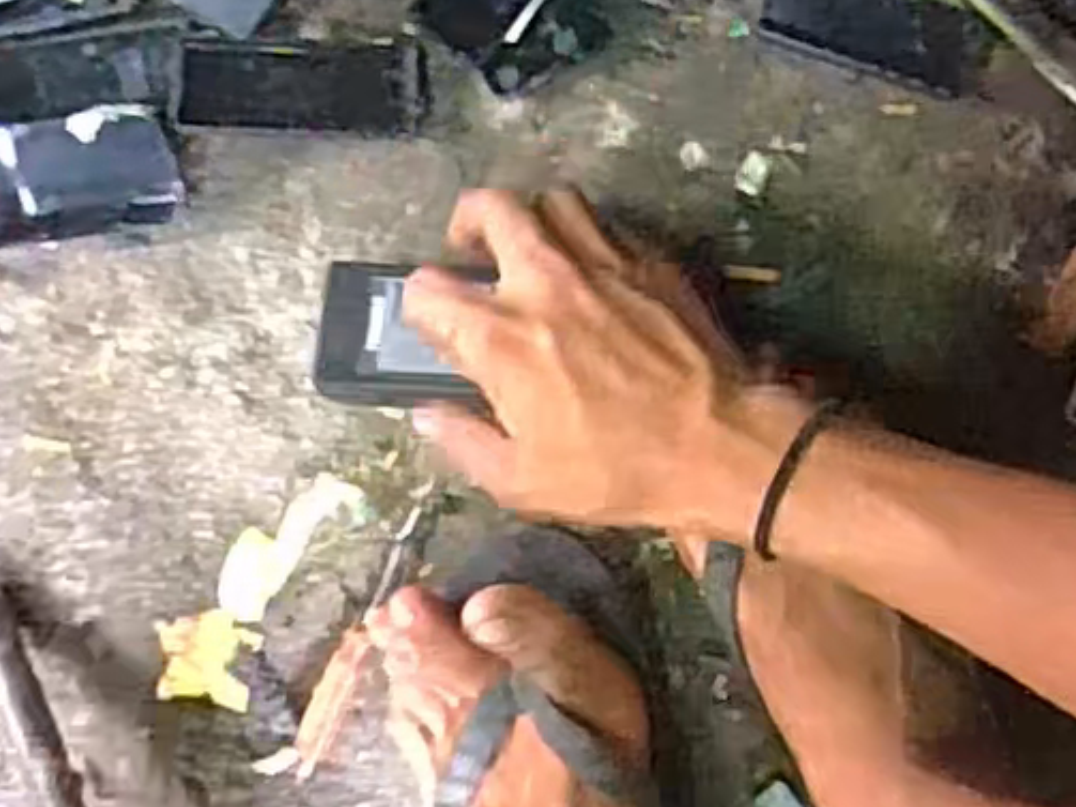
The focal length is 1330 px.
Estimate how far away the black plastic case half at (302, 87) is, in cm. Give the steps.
Edges: (179, 87), (429, 90)
Actual size: about 9.9 cm
Size in the image = sqrt((429 - 179)^2 + (90 - 87)^2) = 250 px
Depth = focal length * actual size / size in the image = 1330 * 9.9 / 250 = 52.7 cm
